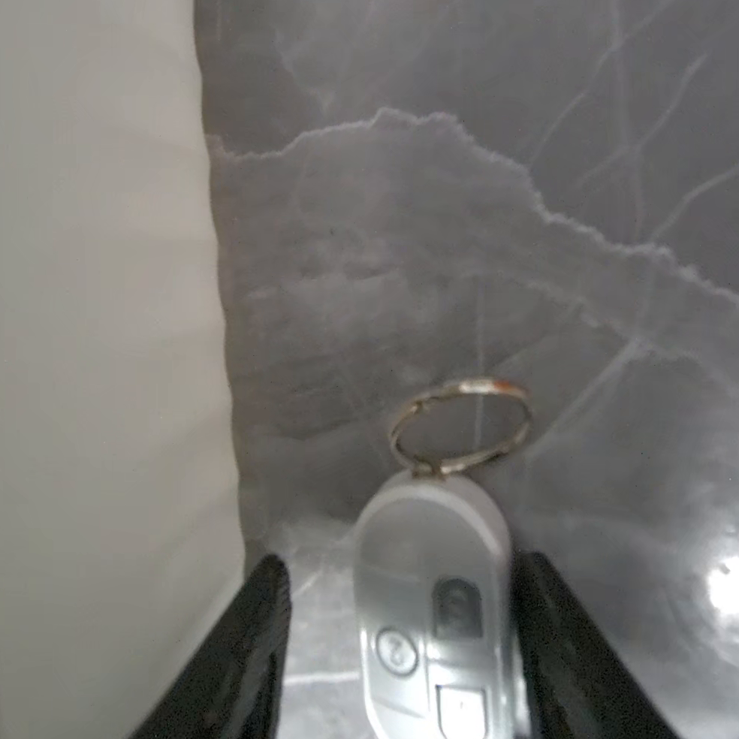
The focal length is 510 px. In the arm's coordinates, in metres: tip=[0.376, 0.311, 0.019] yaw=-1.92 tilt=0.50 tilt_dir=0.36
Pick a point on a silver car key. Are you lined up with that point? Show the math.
Silver car key: at (431, 635)
Going straight down, the gripper lands at: (386, 583)
Offset right in the picture ≈ 0.011 m
Offset up in the picture ≈ -0.003 m
Picture right, in the arm's axes = (cos(yaw), sin(yaw)) = (cos(-1.92), sin(-1.92)) = (-0.342, -0.940)
Picture up, in the arm's axes = (-sin(yaw), cos(yaw)) = (0.940, -0.342)
Move = offset right × picture right + offset up × picture up = 0.011 × (-0.342, -0.940) + (-0.003) × (0.940, -0.342) = (-0.007, -0.009) m
New position = tip + move = (0.376, 0.311) + (-0.007, -0.009) = (0.369, 0.302) m
Distance to move = √((-0.007)² + (-0.009)²) = 0.011 m
Lined up (within 0.02 m)? 0.011 < 0.02, so yes
